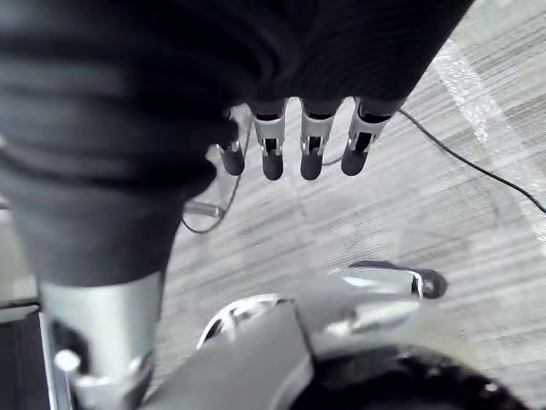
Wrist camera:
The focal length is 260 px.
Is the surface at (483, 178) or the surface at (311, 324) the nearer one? The surface at (311, 324).
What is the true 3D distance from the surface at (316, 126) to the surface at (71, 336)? 0.141 metres.
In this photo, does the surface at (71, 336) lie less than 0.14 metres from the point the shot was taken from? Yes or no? Yes.
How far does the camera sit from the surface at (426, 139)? 0.620 metres.
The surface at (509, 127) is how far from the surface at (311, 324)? 0.674 metres.
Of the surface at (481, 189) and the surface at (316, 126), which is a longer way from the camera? The surface at (481, 189).
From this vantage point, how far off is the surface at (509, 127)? 0.549 metres.
